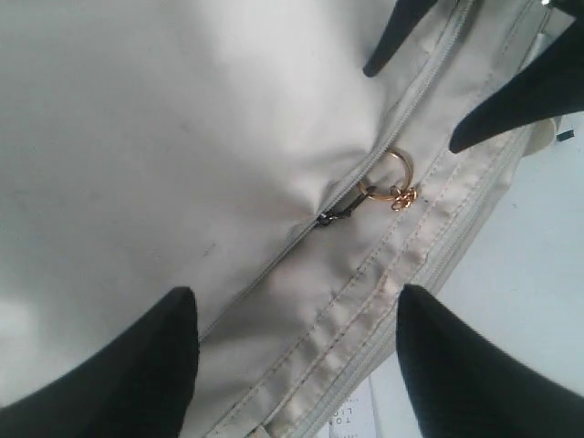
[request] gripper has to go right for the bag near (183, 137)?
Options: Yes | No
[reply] No
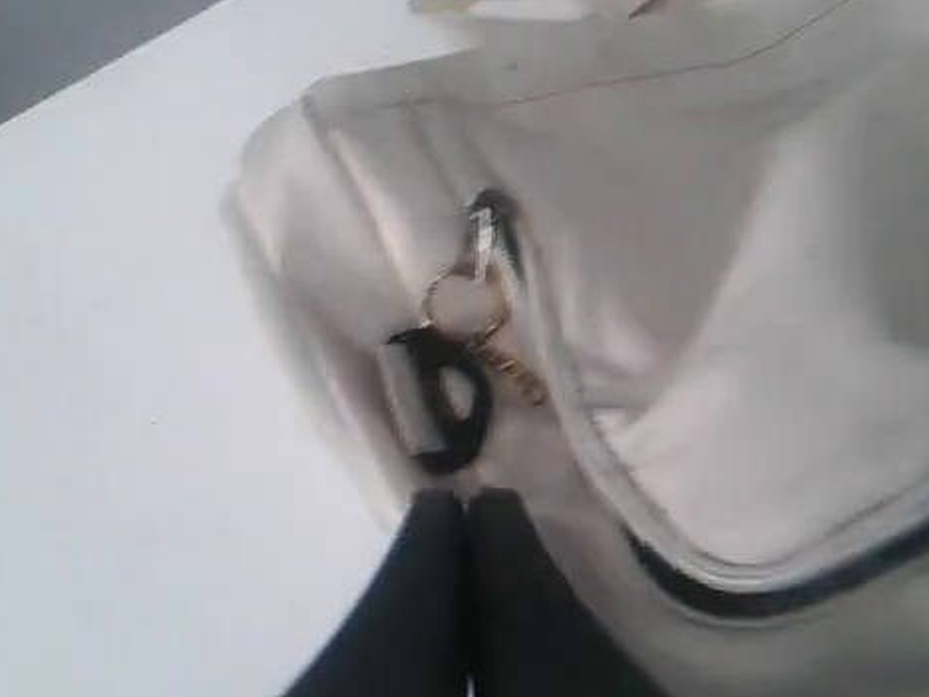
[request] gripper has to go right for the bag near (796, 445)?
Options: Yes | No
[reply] Yes
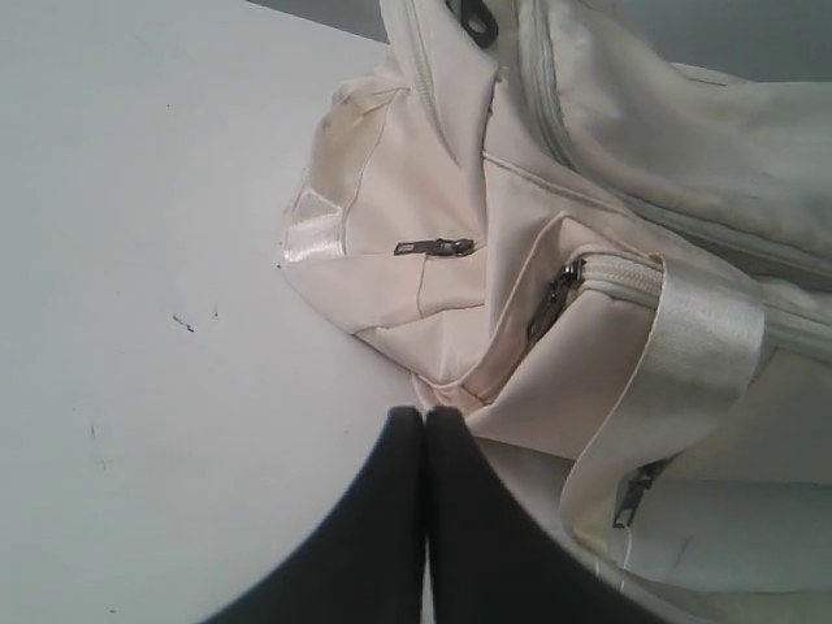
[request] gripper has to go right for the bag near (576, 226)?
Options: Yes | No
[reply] Yes
